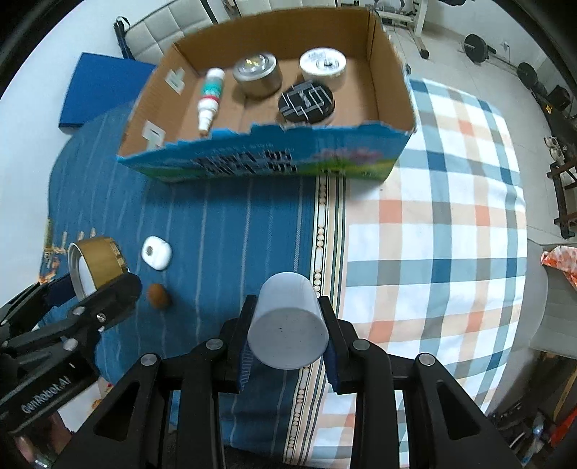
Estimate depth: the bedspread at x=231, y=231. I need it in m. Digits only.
0.281
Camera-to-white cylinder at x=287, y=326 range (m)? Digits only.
0.080
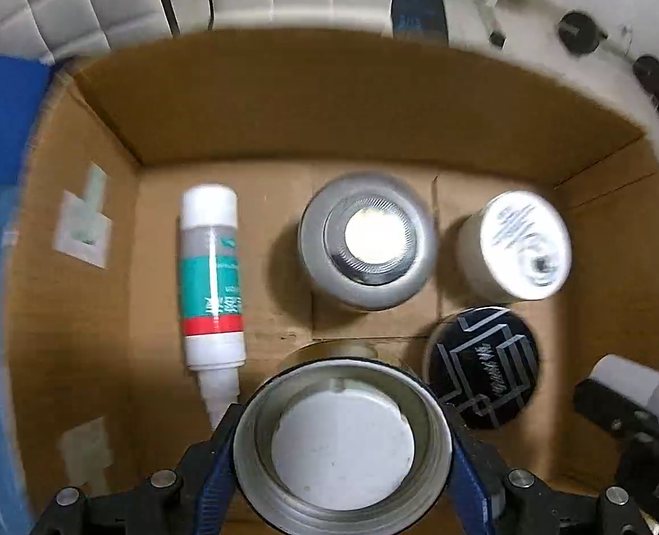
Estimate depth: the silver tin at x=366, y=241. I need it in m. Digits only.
0.172
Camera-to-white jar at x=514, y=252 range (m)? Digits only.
0.192
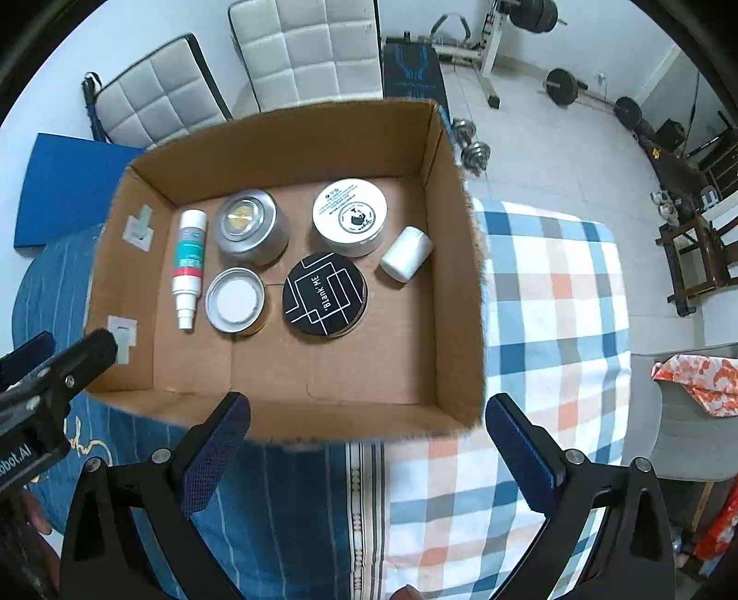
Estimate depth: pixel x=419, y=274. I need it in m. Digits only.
0.265
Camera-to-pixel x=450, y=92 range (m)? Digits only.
1.197
